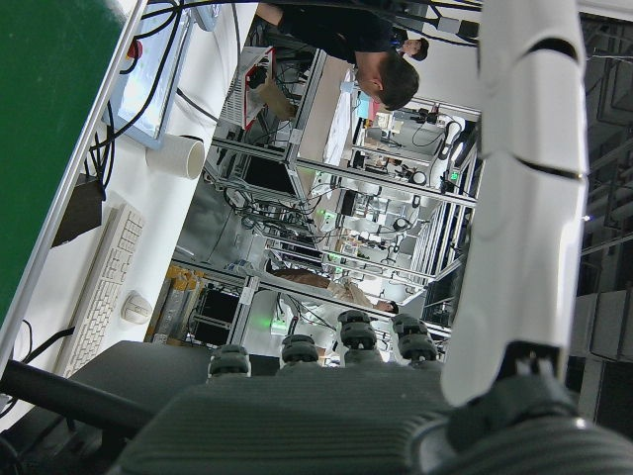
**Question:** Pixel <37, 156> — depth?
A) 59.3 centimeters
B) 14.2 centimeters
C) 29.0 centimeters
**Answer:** C

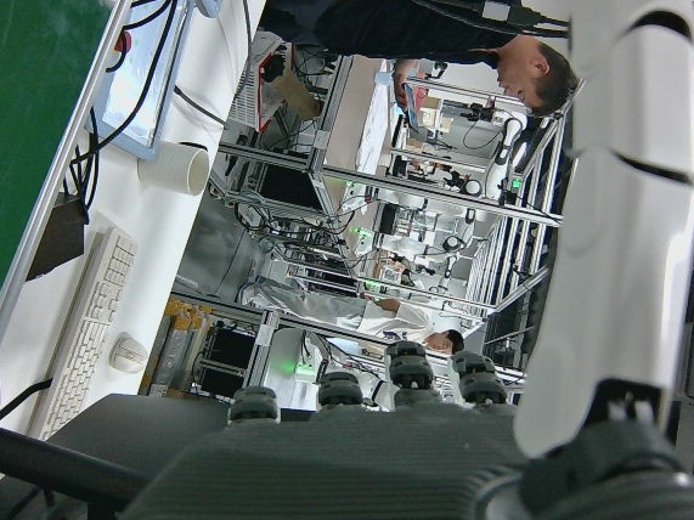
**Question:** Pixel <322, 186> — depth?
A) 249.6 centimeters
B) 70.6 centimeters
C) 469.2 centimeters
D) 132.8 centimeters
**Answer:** A

